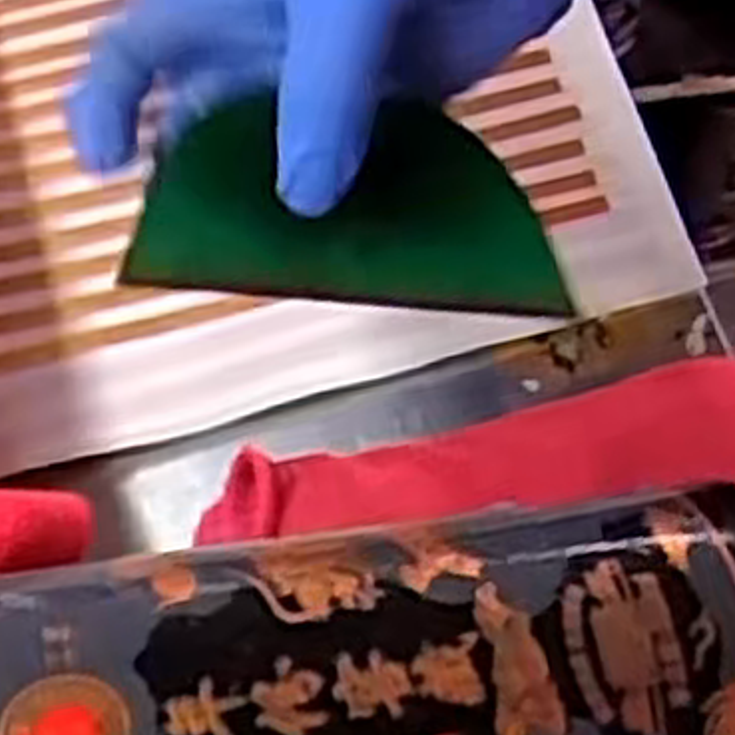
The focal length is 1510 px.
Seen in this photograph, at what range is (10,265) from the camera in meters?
0.466

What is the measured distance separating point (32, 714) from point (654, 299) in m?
0.250

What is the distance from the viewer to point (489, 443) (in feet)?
1.263

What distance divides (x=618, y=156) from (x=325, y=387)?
0.380ft

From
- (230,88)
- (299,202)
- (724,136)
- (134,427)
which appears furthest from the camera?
(724,136)

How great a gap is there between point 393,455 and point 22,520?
96mm

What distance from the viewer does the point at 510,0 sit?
34.1cm

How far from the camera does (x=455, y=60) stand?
349 mm

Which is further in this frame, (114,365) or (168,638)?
(114,365)

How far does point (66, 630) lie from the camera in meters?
0.255

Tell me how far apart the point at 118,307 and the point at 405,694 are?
0.732 feet

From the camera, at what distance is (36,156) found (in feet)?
1.579

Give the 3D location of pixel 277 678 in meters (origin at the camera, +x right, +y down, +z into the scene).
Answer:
(-0.015, 0.051, 0.254)

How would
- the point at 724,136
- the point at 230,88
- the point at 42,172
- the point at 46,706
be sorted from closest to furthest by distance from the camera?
the point at 46,706 < the point at 230,88 < the point at 42,172 < the point at 724,136

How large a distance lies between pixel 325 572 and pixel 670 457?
131 millimetres

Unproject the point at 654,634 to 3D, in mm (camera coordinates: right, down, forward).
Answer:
(52, 48, 270)

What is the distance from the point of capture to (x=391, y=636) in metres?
0.261

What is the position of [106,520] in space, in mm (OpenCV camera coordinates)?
(-74, 44, 443)

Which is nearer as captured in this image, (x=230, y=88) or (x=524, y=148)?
(x=230, y=88)

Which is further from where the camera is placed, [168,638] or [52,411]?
[52,411]

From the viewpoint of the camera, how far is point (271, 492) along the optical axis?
0.378 meters

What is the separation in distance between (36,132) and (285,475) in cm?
16.3

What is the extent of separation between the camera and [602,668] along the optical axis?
0.265 m
